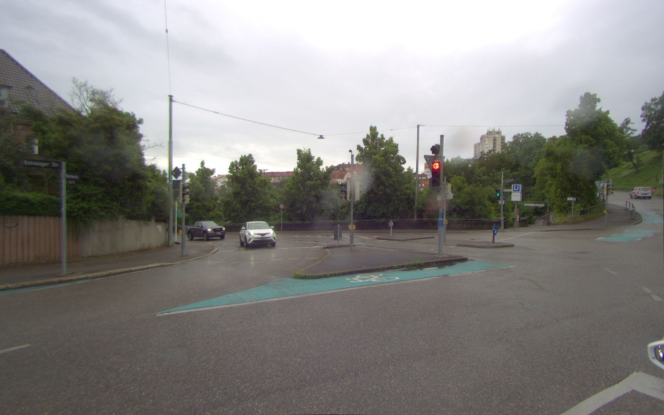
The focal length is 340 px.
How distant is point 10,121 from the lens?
60.8 feet

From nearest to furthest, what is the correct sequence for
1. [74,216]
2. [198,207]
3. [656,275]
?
[656,275], [74,216], [198,207]

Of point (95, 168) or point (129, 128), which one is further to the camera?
point (129, 128)

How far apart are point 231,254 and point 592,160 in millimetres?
35733

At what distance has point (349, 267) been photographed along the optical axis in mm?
8831

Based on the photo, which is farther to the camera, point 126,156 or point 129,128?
point 129,128

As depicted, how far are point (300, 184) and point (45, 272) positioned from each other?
1302 inches

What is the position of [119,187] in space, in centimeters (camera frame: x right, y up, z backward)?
(-930, 93, -1469)

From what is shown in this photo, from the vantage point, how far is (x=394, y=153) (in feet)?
114

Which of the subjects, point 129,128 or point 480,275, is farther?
point 129,128

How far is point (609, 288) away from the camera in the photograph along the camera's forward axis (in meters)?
6.54

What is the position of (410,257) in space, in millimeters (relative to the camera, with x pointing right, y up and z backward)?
(2264, -1364, -10128)

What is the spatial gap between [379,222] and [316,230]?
6.23 m

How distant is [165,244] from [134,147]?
6.80 meters

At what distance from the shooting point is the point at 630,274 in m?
8.13

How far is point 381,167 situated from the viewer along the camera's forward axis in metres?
32.6

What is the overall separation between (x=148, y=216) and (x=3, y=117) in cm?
896

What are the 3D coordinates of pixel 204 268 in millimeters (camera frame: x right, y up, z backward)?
(-3867, -1678, -10098)

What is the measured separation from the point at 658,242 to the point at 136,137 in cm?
2345

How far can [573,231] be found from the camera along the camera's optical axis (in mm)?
20656

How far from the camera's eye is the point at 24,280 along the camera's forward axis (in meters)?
7.92

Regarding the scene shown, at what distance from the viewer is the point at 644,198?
49.8m

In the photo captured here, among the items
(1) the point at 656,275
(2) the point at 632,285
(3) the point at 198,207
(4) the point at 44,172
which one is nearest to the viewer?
(2) the point at 632,285
